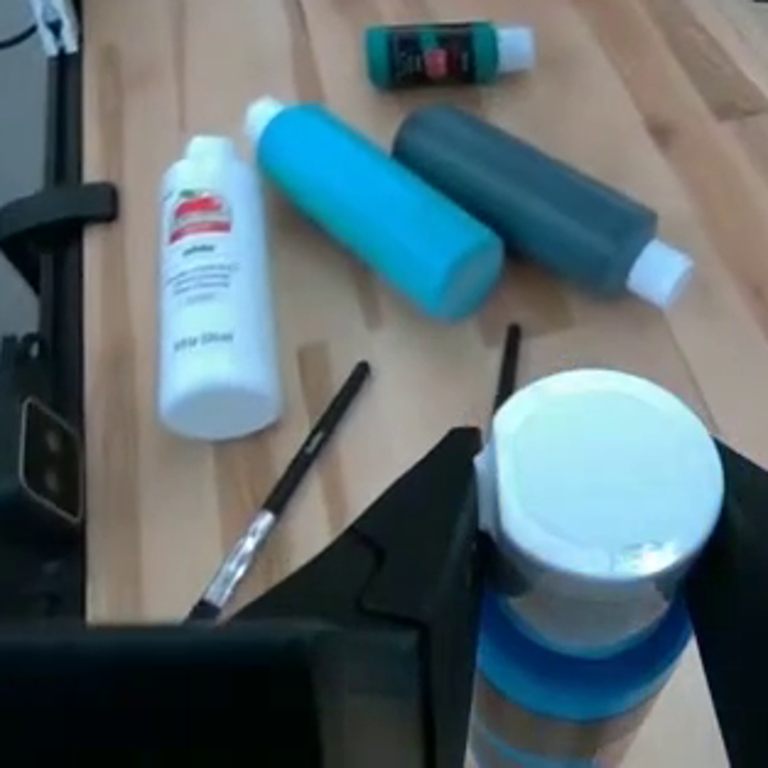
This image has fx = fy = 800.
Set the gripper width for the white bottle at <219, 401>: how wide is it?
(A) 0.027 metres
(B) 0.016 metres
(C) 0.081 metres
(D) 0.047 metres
D
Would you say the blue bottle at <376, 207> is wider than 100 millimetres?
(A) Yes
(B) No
B
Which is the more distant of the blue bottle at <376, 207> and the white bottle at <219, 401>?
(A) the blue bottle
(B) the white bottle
A
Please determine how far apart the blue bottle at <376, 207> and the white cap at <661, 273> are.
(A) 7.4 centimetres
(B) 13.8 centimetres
B
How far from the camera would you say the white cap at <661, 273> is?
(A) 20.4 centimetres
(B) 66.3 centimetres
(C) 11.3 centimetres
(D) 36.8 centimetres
D
